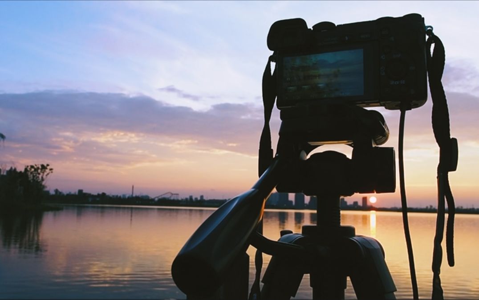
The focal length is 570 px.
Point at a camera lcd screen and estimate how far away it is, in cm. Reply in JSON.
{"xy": [323, 75], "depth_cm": 46.0}
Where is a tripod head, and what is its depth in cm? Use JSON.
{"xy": [334, 163], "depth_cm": 45.0}
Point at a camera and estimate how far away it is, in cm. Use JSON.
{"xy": [351, 62], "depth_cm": 45.3}
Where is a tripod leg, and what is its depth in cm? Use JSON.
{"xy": [371, 271], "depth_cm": 45.2}
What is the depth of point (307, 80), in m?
0.465
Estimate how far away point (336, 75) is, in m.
0.457
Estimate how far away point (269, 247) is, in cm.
36.1
